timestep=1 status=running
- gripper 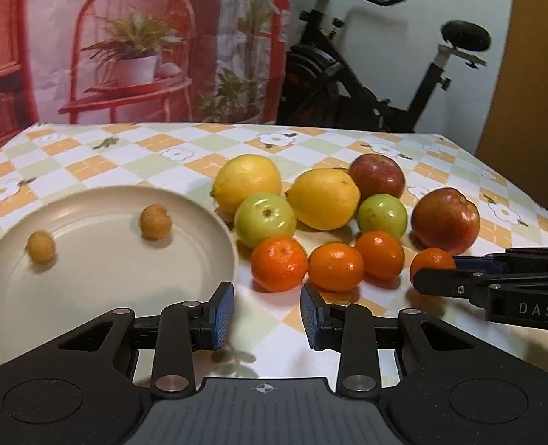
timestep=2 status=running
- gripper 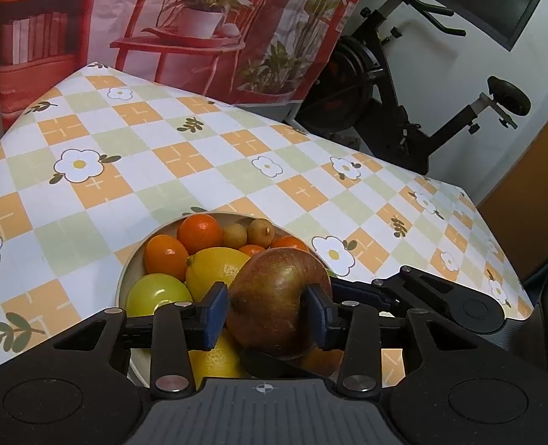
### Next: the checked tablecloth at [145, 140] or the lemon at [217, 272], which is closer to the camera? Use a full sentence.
For the checked tablecloth at [145, 140] versus the lemon at [217, 272], closer to the camera is the lemon.

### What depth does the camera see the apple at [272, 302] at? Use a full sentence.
The photo places the apple at [272, 302] at a depth of 14.8 cm.

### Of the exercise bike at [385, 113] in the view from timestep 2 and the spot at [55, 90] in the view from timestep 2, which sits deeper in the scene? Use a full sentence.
Of the exercise bike at [385, 113] in the view from timestep 2 and the spot at [55, 90] in the view from timestep 2, the more distant from the viewpoint is the exercise bike at [385, 113] in the view from timestep 2.

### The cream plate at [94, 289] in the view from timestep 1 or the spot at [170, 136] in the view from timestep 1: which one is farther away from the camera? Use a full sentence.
Comparing the spot at [170, 136] in the view from timestep 1 and the cream plate at [94, 289] in the view from timestep 1, the more distant object is the spot at [170, 136] in the view from timestep 1.

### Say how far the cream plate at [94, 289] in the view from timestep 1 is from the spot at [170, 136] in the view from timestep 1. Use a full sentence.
The cream plate at [94, 289] in the view from timestep 1 and the spot at [170, 136] in the view from timestep 1 are 30.8 cm apart.

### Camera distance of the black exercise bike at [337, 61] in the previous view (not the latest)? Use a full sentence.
Relative to the camera, the black exercise bike at [337, 61] in the previous view (not the latest) sits at a depth of 123.6 cm.

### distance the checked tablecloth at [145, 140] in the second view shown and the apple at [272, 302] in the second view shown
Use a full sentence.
A string stretched from the checked tablecloth at [145, 140] in the second view shown to the apple at [272, 302] in the second view shown would measure 28.8 cm.

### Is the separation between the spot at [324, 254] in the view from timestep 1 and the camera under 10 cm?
no

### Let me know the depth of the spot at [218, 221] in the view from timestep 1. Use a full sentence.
The distance between the camera and the spot at [218, 221] in the view from timestep 1 comes out to 23.9 cm.

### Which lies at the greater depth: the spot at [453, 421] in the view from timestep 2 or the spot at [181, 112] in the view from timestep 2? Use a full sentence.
Of the two, the spot at [453, 421] in the view from timestep 2 and the spot at [181, 112] in the view from timestep 2, the farther is the spot at [181, 112] in the view from timestep 2.

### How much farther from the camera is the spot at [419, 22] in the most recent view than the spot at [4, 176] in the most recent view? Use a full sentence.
Depth-wise, the spot at [419, 22] in the most recent view exceeds the spot at [4, 176] in the most recent view by 99.1 cm.

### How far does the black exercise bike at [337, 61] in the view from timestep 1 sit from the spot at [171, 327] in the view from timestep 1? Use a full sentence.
Between the spot at [171, 327] in the view from timestep 1 and the black exercise bike at [337, 61] in the view from timestep 1, the distance is 139.4 cm.

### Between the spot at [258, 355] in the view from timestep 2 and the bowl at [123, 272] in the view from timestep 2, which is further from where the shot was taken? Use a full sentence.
Comparing the bowl at [123, 272] in the view from timestep 2 with the spot at [258, 355] in the view from timestep 2, the object at greater depth is the bowl at [123, 272] in the view from timestep 2.

